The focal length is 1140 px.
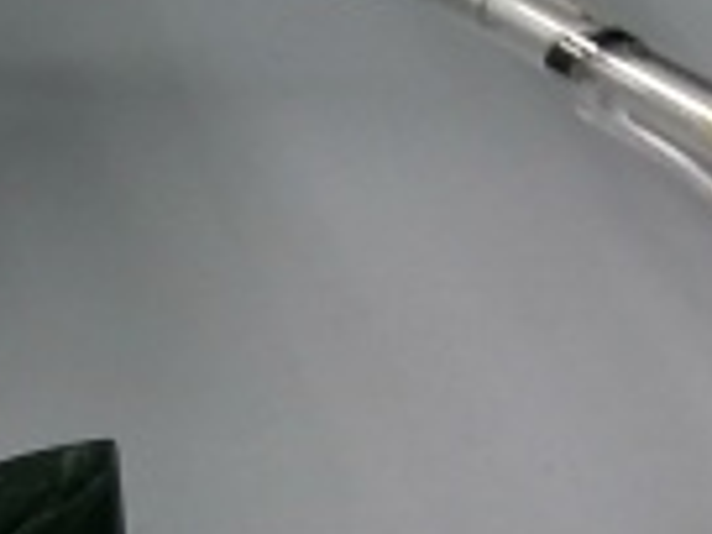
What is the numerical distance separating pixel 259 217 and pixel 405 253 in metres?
0.050

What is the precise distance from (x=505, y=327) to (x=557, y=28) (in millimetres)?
129

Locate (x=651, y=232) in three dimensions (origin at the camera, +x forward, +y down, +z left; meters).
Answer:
(0.295, -0.009, -0.078)

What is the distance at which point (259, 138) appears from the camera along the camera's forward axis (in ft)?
1.188

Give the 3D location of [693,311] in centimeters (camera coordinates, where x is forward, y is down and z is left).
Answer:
(27.7, 1.1, -8.5)

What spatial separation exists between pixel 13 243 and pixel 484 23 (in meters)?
0.225

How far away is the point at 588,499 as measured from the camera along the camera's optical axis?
0.259 meters

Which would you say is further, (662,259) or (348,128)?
(348,128)

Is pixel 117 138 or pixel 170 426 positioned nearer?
pixel 170 426

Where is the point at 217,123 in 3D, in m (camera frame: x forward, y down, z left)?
(0.372, -0.044, 0.041)

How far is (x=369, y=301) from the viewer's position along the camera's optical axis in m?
0.314

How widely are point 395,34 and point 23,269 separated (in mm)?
134

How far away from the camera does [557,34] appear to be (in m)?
0.176

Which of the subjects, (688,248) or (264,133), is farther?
(264,133)

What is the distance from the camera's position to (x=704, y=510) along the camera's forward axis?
0.813ft

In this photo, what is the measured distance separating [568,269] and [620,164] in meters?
0.036

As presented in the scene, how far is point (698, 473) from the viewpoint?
0.253 m

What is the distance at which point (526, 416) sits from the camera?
0.277m

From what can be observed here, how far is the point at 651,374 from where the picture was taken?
0.272 metres

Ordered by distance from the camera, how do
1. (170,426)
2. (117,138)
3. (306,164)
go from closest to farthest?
1. (170,426)
2. (306,164)
3. (117,138)

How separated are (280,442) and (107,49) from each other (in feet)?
0.566

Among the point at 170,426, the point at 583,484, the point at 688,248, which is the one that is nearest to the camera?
the point at 583,484

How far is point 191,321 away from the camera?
1.085ft
